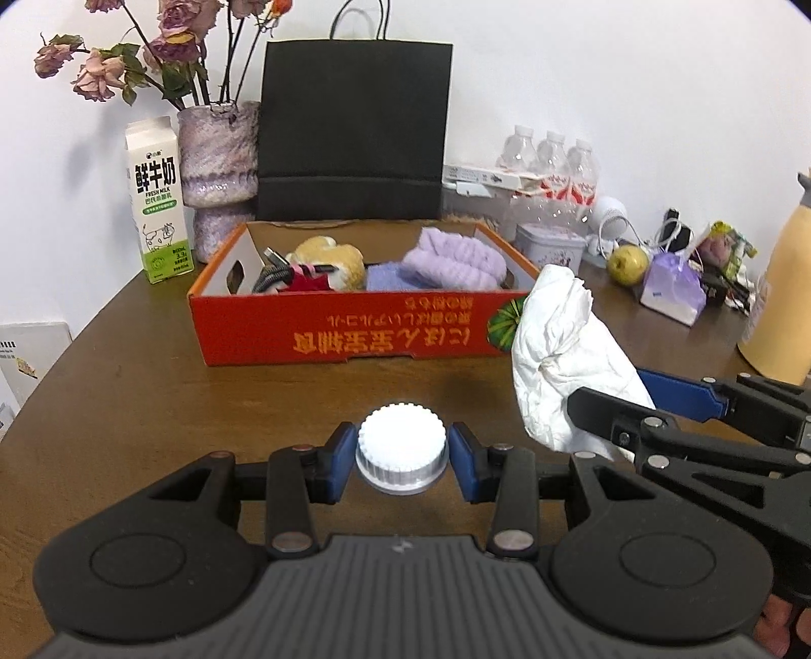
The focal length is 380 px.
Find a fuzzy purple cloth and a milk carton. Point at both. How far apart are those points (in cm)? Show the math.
Fuzzy purple cloth: at (454, 261), depth: about 36.2 cm
Milk carton: at (153, 158), depth: about 37.8 cm
Difference in the image plane: about 41.4 cm
Depth difference = 37.8 - 36.2 = 1.6 cm
Distance = sqrt(difference in the image plane^2 + depth difference^2) = sqrt(41.4^2 + 1.6^2) = 41.4 cm
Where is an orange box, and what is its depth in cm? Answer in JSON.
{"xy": [241, 328], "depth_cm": 29.4}
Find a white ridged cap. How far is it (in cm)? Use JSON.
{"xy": [401, 456], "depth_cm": 13.4}
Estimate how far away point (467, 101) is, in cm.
52.8
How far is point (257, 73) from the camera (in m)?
0.460
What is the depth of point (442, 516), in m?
0.209
